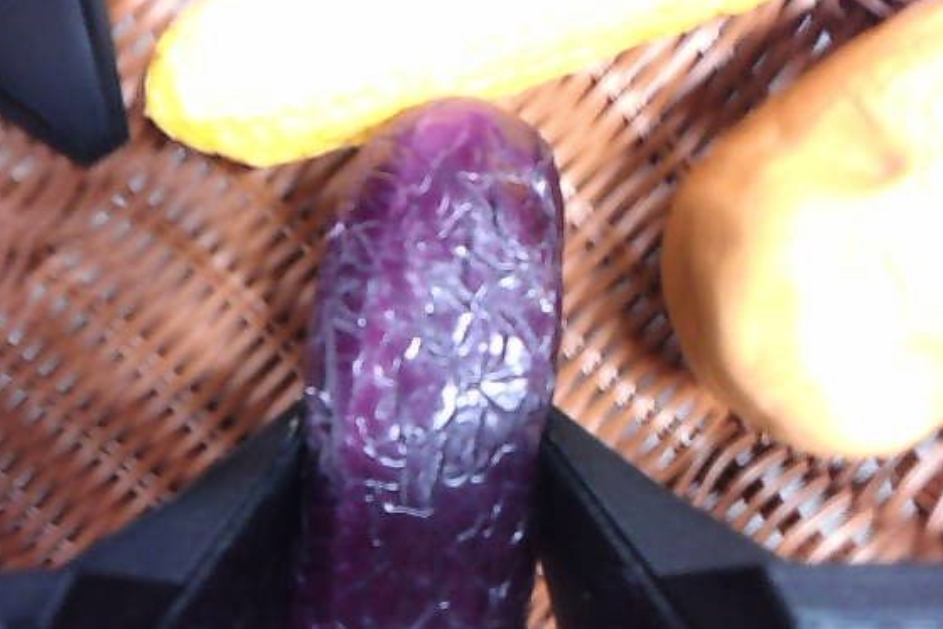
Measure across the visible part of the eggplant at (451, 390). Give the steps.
Actual size ≈ 3.2 cm
Edges: (305, 379), (551, 398)
Size in the image = sqrt((551 - 305)^2 + (398 - 379)^2) = 247 px
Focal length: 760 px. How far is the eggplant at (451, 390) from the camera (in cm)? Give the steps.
Depth = focal length * actual size / size in the image = 760 * 3.2 / 247 = 9.8 cm
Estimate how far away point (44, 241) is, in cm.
16.6
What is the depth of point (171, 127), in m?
0.13
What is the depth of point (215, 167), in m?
0.16
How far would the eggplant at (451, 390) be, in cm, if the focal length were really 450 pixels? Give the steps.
Depth = focal length * actual size / size in the image = 450 * 3.2 / 247 = 5.8 cm
